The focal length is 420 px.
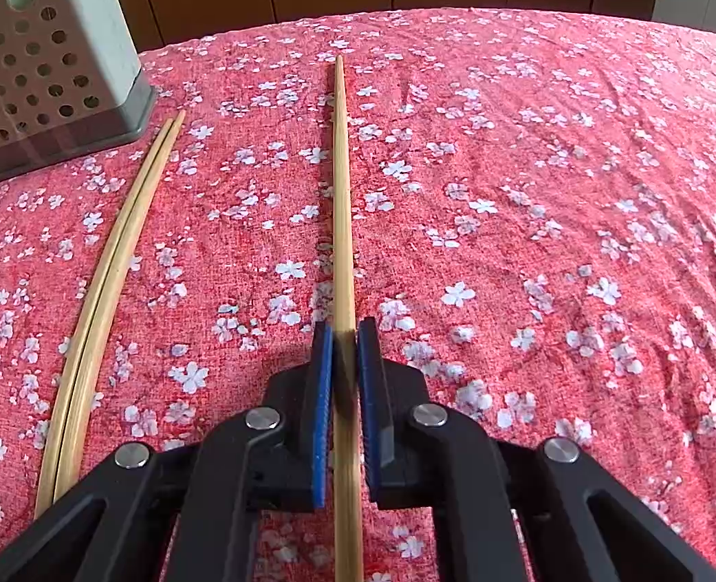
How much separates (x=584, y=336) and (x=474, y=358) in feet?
0.129

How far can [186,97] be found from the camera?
0.220 metres

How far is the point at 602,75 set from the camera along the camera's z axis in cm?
21.4

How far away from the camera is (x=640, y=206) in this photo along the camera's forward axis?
0.506ft

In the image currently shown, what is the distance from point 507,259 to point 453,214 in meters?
0.028

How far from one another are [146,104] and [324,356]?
204 millimetres

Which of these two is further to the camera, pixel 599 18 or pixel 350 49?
pixel 599 18

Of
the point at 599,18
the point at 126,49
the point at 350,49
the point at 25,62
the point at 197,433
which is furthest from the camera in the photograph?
the point at 599,18

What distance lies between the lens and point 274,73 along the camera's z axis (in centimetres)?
22.5

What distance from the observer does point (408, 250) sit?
15.1cm

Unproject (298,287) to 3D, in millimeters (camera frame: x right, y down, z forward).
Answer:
(-20, -1, 145)

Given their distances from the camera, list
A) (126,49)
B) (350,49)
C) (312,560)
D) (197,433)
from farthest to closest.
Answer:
1. (350,49)
2. (126,49)
3. (197,433)
4. (312,560)

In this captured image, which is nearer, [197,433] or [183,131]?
[197,433]

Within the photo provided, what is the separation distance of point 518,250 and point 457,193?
3.6 cm

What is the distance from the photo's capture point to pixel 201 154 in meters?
0.189

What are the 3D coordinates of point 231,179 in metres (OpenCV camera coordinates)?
(-0.056, -0.048, 0.177)

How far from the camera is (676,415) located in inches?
4.21

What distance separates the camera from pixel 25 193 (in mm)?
188

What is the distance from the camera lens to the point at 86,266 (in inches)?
6.14

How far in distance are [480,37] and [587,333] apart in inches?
8.56

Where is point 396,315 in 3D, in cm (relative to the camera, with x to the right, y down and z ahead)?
(1.2, 0.8, 13.7)

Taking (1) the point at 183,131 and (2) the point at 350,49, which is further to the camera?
(2) the point at 350,49

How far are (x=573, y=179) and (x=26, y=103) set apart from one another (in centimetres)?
28.3
